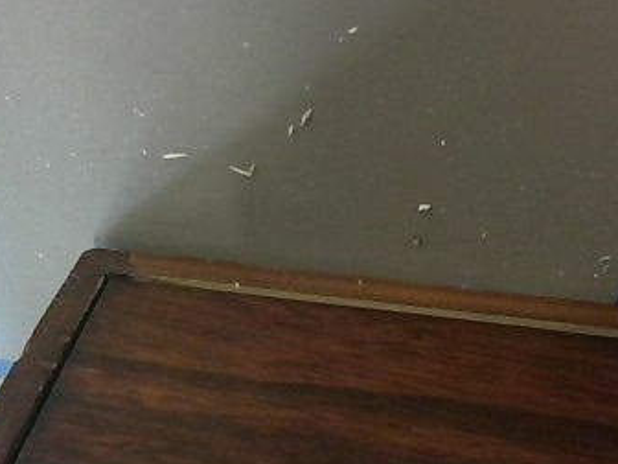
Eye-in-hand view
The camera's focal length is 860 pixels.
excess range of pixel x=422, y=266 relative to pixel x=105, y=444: 55 mm
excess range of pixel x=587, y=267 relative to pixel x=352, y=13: 38 mm
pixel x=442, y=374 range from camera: 249 mm
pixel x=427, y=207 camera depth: 266 mm
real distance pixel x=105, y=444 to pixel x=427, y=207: 118 mm
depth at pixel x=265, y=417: 234 mm
